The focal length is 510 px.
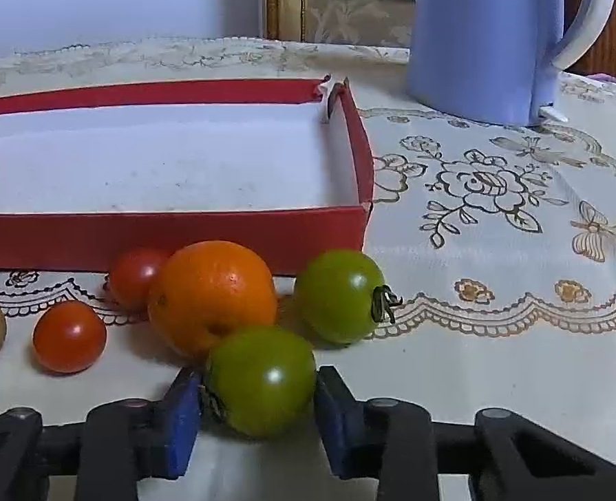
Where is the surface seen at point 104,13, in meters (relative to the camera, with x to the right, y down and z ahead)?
(-0.383, -0.463, 0.866)

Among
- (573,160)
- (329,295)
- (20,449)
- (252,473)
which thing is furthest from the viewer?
(573,160)

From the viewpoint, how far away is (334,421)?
10.4cm

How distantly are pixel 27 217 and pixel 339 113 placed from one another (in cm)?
21.4

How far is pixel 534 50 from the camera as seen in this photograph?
1.236 ft

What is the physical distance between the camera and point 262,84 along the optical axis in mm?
354

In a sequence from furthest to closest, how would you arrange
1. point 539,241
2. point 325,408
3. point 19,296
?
point 539,241 → point 19,296 → point 325,408

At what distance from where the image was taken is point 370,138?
1.186 feet

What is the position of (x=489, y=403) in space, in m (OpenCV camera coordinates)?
(0.064, 0.053, 0.166)

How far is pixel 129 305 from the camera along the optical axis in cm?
19.2

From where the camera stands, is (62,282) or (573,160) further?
(573,160)

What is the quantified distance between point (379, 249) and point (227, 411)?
0.126m

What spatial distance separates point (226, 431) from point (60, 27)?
0.977 meters

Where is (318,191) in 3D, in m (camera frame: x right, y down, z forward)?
(0.006, -0.033, 0.285)

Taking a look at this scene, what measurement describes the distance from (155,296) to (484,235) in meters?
0.173

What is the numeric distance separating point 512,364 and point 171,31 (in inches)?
36.75

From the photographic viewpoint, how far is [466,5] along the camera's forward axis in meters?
0.375

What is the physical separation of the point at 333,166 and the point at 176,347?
0.171m

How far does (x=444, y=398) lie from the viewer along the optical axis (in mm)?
169

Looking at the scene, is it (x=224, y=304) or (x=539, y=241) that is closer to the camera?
(x=224, y=304)

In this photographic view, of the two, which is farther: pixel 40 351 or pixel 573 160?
pixel 573 160

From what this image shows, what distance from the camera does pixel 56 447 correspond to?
0.082 m

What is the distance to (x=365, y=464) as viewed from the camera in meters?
0.096
